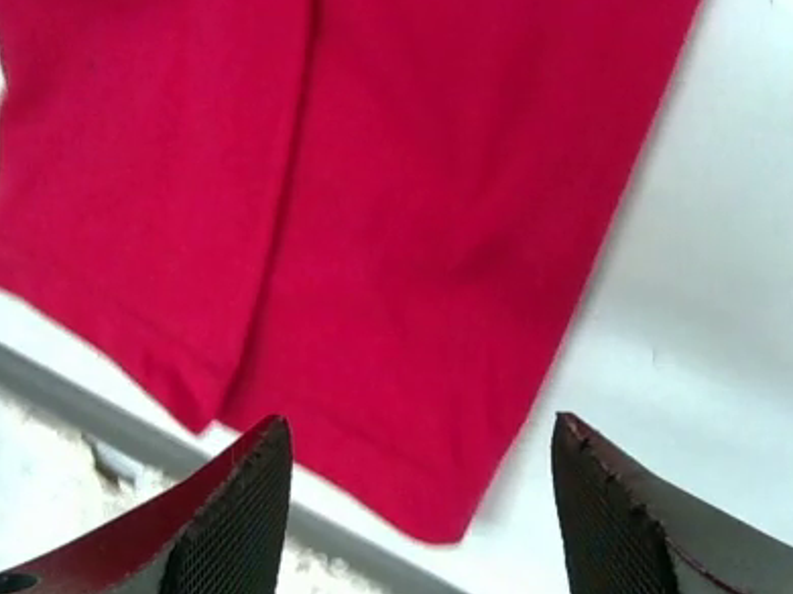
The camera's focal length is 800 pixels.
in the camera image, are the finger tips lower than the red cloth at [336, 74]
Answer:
yes
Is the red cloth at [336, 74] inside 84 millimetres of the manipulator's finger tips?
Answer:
no
